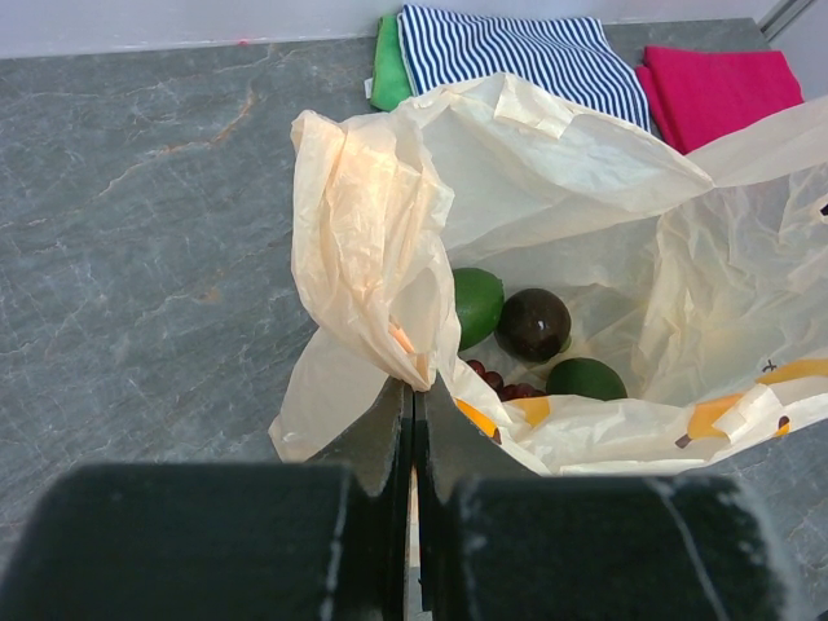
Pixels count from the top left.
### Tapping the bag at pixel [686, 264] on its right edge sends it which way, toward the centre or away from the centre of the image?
toward the centre

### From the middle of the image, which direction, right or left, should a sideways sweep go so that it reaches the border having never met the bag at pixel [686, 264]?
left

